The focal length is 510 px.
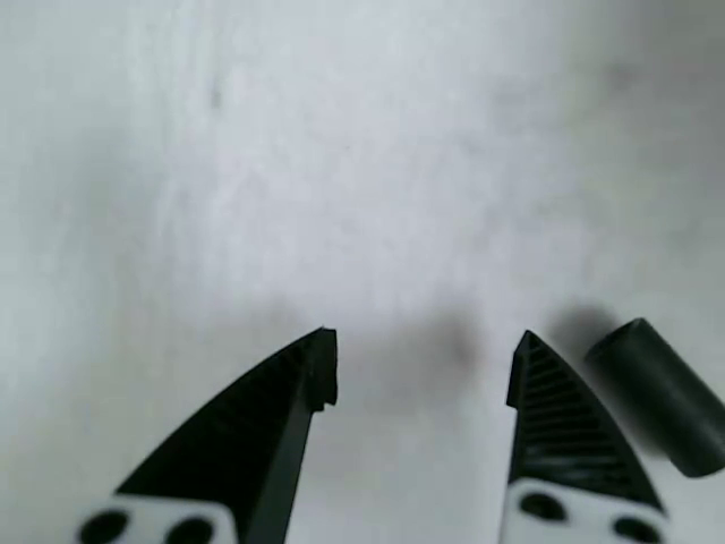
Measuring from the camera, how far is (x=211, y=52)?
17.2 cm

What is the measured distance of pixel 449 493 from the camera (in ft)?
0.439

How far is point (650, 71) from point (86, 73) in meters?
0.182

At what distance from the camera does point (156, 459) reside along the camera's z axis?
8.8 centimetres

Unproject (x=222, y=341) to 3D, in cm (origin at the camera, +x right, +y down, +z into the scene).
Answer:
(-4.1, 2.1, 15.1)

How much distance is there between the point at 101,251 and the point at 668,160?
0.171 m

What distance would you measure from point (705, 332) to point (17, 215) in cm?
20.9

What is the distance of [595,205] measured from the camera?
0.144 meters

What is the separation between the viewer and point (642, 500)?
0.078 metres

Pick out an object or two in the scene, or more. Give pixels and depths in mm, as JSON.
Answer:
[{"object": "spare sleeve", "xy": [664, 391], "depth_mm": 124}]

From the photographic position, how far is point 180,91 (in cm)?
17.0

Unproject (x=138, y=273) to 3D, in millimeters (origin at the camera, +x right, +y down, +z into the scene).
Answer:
(-69, 1, 159)

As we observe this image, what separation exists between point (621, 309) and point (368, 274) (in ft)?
0.226

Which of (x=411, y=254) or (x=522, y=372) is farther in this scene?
(x=411, y=254)

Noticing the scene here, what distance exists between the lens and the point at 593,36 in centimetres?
15.5

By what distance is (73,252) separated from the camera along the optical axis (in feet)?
0.537

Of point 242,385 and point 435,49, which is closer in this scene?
point 242,385

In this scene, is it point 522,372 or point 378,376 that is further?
point 378,376
